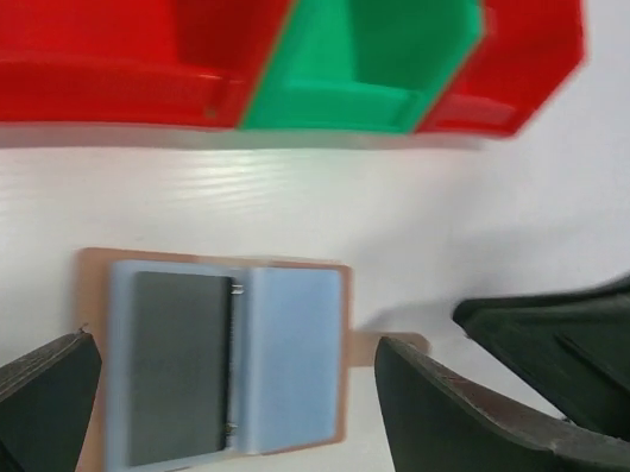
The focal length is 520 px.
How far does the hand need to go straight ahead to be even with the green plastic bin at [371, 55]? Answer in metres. In the pointing direction, the distance still to close between the jaws and the green plastic bin at [371, 55] is 0.215 m.
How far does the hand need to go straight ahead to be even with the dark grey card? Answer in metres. In the pointing direction, the distance still to close between the jaws and the dark grey card is 0.031 m.
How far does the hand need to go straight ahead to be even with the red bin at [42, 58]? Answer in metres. In the pointing direction, the distance still to close between the jaws and the red bin at [42, 58] is 0.081 m.
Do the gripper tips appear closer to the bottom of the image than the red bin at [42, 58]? Yes.
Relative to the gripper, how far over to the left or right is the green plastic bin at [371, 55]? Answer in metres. The left-right offset of the green plastic bin at [371, 55] with respect to the end effector is 0.073 m right.
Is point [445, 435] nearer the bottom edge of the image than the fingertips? Yes.
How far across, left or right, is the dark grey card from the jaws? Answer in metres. The left-right offset of the dark grey card with respect to the end effector is 0.029 m left.
